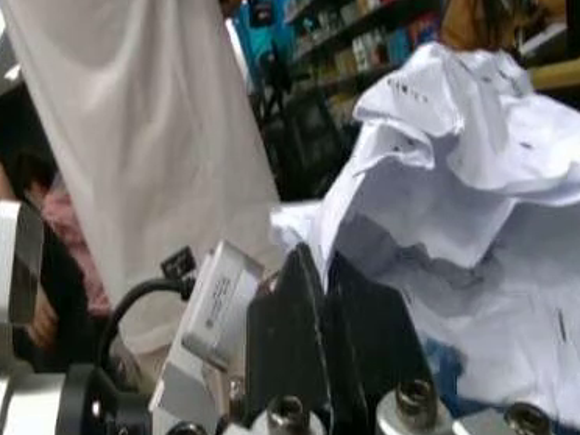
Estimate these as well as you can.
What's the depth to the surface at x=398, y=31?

276.0 centimeters

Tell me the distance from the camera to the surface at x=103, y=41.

66.1 centimeters

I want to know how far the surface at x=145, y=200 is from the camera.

68.7 centimeters

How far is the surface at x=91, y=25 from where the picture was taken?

65.6 centimeters

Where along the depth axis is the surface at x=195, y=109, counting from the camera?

69.1 centimeters

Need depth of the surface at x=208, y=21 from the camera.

69.5 centimeters

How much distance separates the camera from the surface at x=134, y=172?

68.0 centimeters

